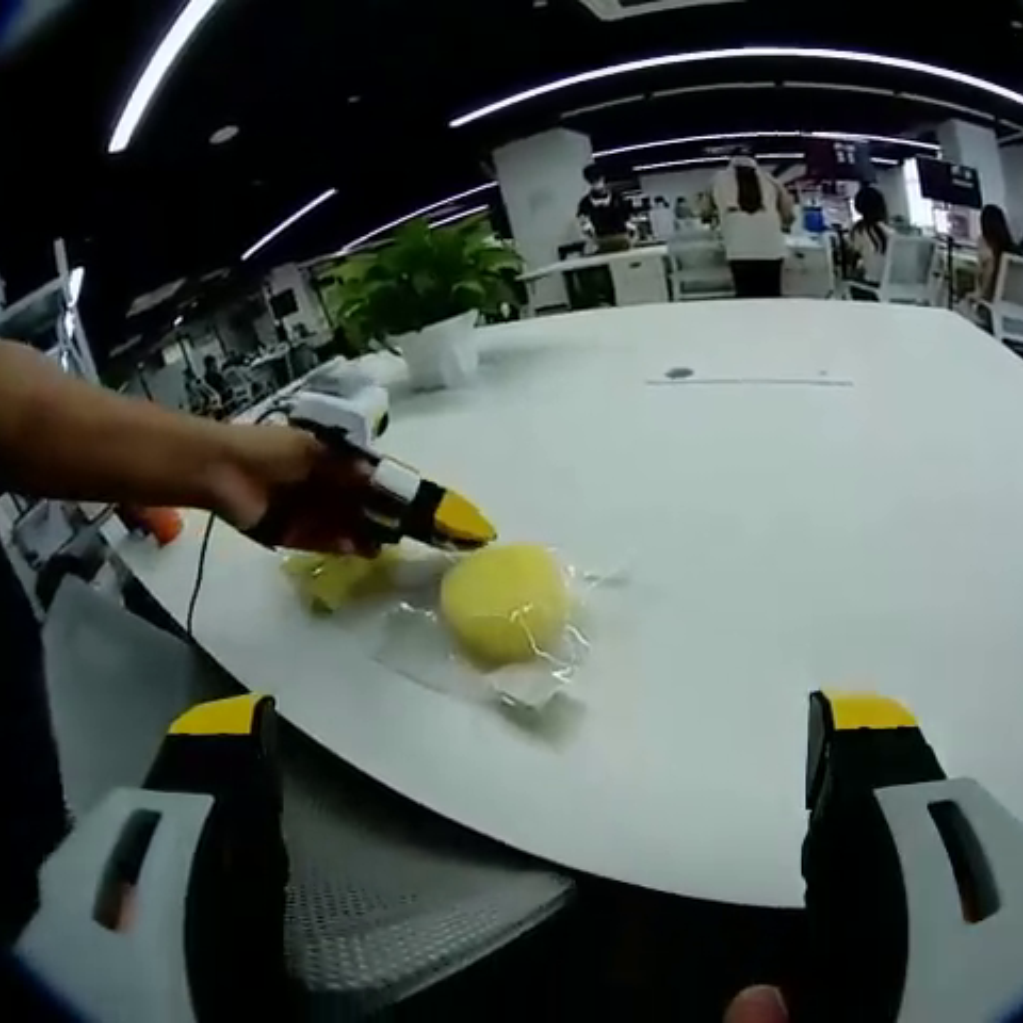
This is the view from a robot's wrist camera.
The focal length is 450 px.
Looking at the round yellow silicone block and the potted plant, what sits nearer the lens is the round yellow silicone block.
The physical width of the round yellow silicone block comes out to 0.08 metres.
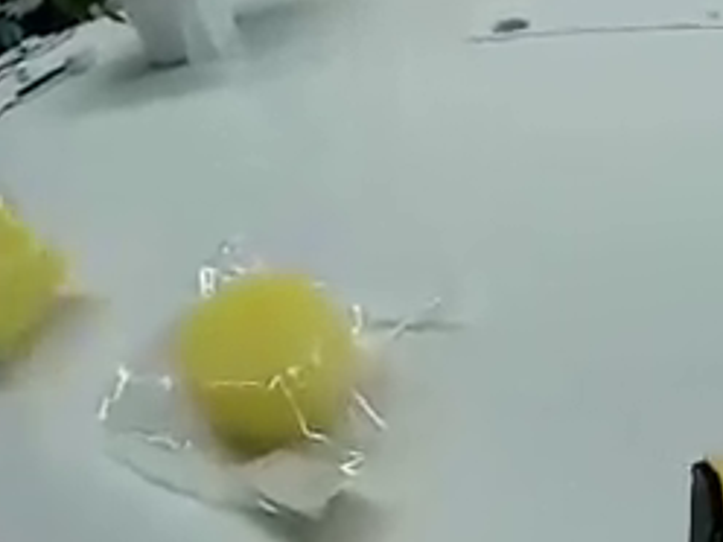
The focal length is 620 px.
The physical width of the yellow silicone block seen at (263, 348) comes out to 0.07 metres.
